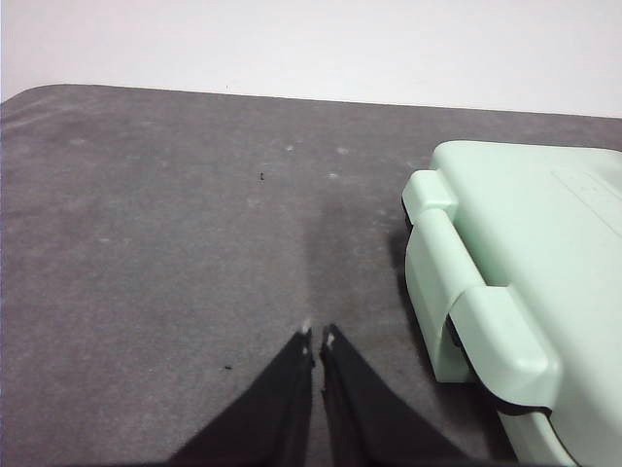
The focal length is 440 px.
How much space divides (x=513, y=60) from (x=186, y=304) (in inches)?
24.46

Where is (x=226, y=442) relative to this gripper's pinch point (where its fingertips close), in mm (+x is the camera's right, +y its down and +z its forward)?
(-16, 3, -53)

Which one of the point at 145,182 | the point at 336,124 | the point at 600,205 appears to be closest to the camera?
the point at 600,205

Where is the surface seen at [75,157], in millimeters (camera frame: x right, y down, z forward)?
(-249, -79, 454)

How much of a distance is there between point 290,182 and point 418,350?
0.763 feet

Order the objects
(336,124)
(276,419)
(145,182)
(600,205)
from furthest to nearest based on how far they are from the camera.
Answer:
(336,124) → (145,182) → (600,205) → (276,419)

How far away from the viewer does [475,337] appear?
19.2 cm

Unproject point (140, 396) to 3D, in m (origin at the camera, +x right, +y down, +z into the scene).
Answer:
(-0.094, 0.086, 0.234)

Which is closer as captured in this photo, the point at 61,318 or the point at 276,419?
the point at 276,419

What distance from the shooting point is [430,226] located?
265 mm

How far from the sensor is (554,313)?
0.604 feet

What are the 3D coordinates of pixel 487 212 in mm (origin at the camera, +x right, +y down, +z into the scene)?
(96, -12, 251)

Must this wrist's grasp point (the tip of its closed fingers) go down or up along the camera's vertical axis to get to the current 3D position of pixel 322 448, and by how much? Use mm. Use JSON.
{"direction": "down", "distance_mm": 76}

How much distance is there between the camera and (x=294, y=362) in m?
0.097

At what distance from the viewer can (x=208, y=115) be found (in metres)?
0.592

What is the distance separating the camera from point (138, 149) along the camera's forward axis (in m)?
0.483

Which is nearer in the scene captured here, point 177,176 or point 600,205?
point 600,205

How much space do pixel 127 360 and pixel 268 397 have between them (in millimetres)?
200

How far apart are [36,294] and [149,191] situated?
14.7cm

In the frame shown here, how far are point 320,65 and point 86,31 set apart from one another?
323 millimetres

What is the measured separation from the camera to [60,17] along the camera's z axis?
23.33 inches

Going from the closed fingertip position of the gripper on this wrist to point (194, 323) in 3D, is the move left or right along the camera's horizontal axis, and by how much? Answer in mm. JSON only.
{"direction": "left", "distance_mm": 79}

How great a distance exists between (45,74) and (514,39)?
2.234ft

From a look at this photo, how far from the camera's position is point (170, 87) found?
0.655 metres

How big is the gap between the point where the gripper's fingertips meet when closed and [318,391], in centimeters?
13.6

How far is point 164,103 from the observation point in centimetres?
61.6

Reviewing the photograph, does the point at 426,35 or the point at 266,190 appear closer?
the point at 266,190
